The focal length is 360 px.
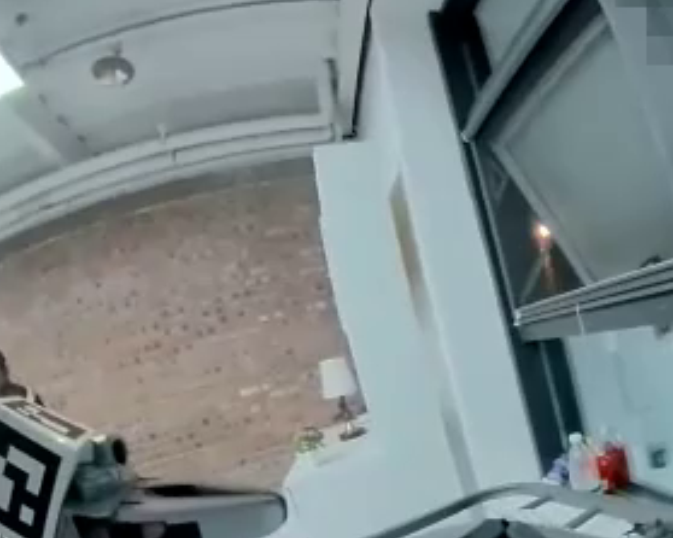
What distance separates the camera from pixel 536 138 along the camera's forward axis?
3.784 feet

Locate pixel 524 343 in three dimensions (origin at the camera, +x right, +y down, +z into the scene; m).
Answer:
(0.683, 0.269, 1.208)

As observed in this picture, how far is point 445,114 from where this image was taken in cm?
148.9

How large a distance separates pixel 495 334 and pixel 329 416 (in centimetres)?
137.7

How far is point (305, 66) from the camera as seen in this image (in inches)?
92.31

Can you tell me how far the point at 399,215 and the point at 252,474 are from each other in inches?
71.74

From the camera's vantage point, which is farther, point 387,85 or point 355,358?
point 387,85

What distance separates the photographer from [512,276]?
1237 mm

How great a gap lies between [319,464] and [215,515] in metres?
1.221

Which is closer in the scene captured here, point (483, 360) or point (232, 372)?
point (483, 360)

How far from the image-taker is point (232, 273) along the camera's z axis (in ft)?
8.175

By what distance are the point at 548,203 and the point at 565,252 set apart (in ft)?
0.636

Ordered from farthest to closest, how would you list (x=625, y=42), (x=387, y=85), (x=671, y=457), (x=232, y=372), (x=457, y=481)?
1. (x=232, y=372)
2. (x=387, y=85)
3. (x=457, y=481)
4. (x=671, y=457)
5. (x=625, y=42)

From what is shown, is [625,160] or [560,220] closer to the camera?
[625,160]

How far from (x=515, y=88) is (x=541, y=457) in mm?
1356

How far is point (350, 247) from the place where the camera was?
1364mm

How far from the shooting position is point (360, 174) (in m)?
1.434

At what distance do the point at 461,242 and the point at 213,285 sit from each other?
66.52 inches

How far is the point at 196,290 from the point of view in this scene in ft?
8.109

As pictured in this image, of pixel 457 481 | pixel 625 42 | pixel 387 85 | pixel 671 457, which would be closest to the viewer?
pixel 625 42

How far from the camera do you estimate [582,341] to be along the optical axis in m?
1.108

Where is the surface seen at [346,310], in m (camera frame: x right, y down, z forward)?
(0.030, 0.140, 1.307)

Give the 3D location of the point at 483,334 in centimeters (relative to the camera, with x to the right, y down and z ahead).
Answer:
(52.8, 23.4, 125.5)
